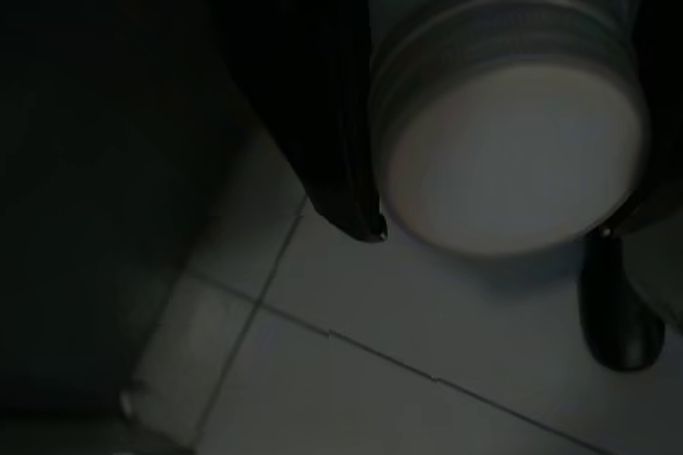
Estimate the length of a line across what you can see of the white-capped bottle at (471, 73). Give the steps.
Real size ~ 3.0 cm
Edges: (373, 73), (634, 73)
Apparent size = 634 - 373 = 261 px
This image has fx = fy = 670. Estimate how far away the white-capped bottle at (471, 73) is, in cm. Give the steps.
Depth = focal length * real size / apparent size = 670 * 3.0 / 261 = 7.7 cm
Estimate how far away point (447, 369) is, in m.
0.605
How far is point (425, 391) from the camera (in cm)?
60.3
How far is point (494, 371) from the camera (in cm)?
59.8
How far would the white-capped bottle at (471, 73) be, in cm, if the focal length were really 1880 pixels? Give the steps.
Depth = focal length * real size / apparent size = 1880 * 3.0 / 261 = 21.6 cm
